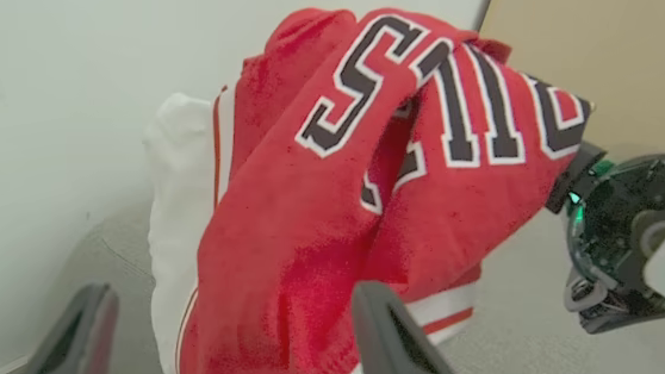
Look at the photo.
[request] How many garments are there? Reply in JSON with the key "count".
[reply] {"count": 1}
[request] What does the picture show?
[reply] A red and white garment with black, white-outlined lettering is held up and bunched by a robotic gripper on the right, with the blurry fingers of the camera's own gripper in the foreground.
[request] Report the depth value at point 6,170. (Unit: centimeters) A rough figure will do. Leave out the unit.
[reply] 57
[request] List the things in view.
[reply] Red and white lettered garment, robotic gripper at right, blurry gripper fingers, pale wall, grey surface, tan panel
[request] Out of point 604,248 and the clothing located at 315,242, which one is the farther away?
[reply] point 604,248
